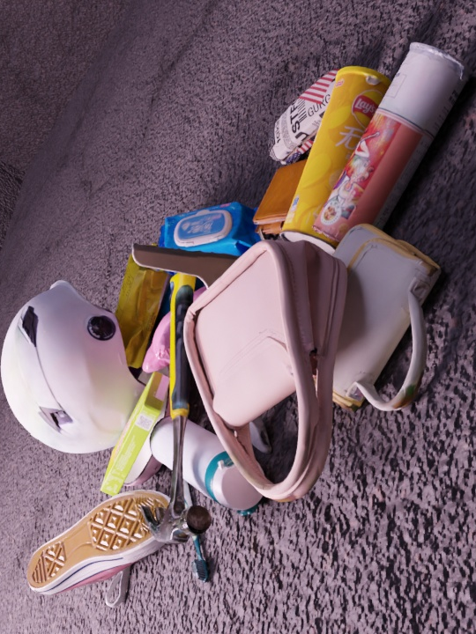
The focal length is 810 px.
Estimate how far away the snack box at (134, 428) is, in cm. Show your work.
Opposite edges: (166, 376), (106, 494)
Actual span parallel to the image plane ≈ 17.6 cm
Span in pixels = √((166 − 106)² + (494 − 376)²) = 132 px
Distance = focal length × actual span ÷ span in pixels = 810 × 17.6 ÷ 132 = 108.0 cm
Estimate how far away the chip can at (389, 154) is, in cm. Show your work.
Opposite edges: (441, 50), (335, 243)
Actual span parallel to the image plane ≈ 23.2 cm
Span in pixels = √((441 − 335)² + (243 − 50)²) = 220 px
Distance = focal length × actual span ÷ span in pixels = 810 × 23.2 ÷ 220 = 85.4 cm
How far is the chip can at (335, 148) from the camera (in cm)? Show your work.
Opposite edges: (365, 67), (309, 241)
Actual span parallel to the image plane ≈ 21.5 cm
Span in pixels = √((365 − 309)² + (241 − 67)²) = 183 px
Distance = focal length × actual span ÷ span in pixels = 810 × 21.5 ÷ 183 = 95.2 cm
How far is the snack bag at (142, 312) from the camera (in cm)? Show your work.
Opposite edges: (153, 269), (127, 364)
Actual span parallel to the image plane ≈ 15.6 cm
Span in pixels = √((153 − 127)² + (364 − 269)²) = 98 px
Distance = focal length × actual span ÷ span in pixels = 810 × 15.6 ÷ 98 = 128.9 cm
